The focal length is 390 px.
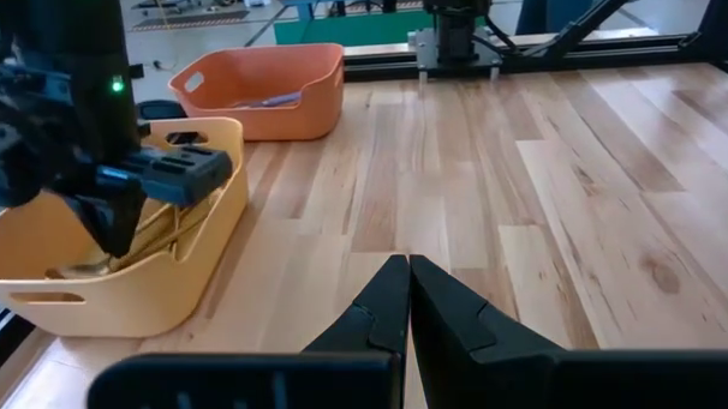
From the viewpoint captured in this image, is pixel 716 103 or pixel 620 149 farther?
pixel 716 103

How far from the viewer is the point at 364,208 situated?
0.38 m

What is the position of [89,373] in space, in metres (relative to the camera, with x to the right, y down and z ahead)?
(-0.187, 0.116, 0.267)

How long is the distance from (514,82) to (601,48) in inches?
6.35

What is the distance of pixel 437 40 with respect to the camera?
1.948 ft

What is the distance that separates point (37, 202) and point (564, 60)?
2.160ft

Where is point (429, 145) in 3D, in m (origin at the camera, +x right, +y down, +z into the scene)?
(0.077, -0.069, 0.455)

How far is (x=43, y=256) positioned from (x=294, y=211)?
204mm

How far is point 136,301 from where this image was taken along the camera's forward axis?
249mm

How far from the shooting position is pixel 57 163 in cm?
22.3

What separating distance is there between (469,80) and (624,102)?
0.21 m

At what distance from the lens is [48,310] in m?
0.26

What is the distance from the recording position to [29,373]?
27.3 centimetres

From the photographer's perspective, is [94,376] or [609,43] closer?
[94,376]

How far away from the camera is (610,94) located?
511mm

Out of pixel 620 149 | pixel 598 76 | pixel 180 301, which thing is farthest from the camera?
pixel 598 76

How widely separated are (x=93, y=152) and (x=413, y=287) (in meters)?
0.24

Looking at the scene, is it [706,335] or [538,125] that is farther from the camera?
[538,125]

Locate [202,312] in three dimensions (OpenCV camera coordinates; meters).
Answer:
(-0.123, 0.083, 0.299)

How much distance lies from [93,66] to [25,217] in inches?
6.09

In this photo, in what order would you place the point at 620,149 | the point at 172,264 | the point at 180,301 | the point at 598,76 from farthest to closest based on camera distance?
the point at 598,76
the point at 620,149
the point at 180,301
the point at 172,264

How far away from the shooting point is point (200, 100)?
523 millimetres

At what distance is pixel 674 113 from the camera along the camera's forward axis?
0.46m
